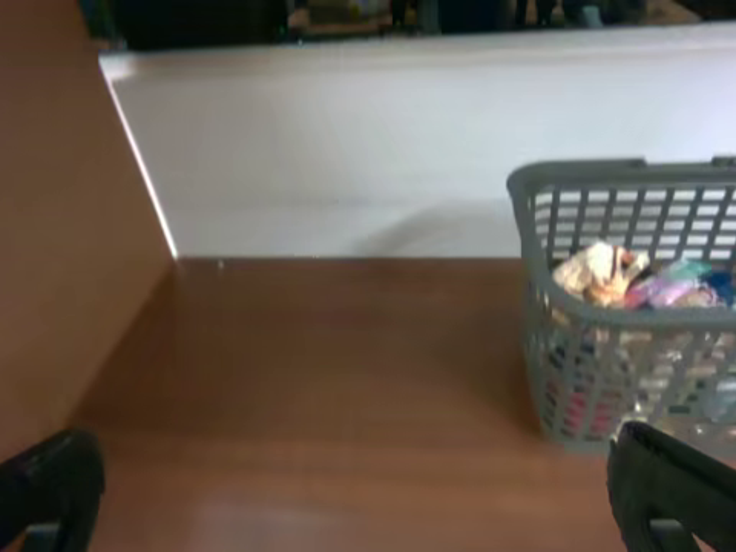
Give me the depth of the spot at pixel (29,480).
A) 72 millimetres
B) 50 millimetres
A)
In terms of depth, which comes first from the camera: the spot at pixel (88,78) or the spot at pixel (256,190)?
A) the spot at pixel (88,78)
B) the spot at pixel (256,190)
A)
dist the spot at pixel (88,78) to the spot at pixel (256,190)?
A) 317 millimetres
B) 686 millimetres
A)
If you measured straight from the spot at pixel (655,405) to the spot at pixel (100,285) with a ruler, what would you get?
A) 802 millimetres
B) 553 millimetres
A)
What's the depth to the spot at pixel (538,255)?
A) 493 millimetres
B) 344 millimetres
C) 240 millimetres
A)
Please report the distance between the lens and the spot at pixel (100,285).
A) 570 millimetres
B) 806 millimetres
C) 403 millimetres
B)
